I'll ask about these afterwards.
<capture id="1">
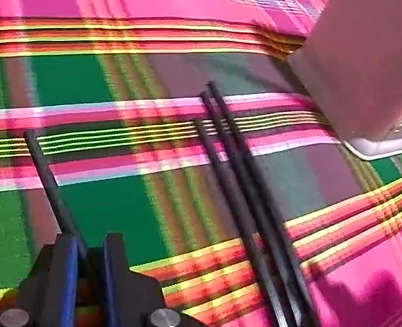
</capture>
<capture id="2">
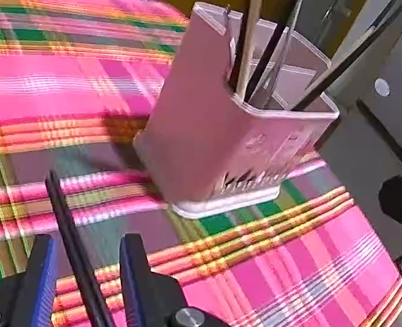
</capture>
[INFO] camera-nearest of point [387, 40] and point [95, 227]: point [95, 227]
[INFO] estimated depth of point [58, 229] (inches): 9
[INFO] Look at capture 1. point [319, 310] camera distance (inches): 6
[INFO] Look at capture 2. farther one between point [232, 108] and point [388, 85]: point [388, 85]
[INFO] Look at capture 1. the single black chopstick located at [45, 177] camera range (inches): 5
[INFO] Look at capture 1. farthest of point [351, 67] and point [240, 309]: point [351, 67]
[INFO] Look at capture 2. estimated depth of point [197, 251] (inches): 11
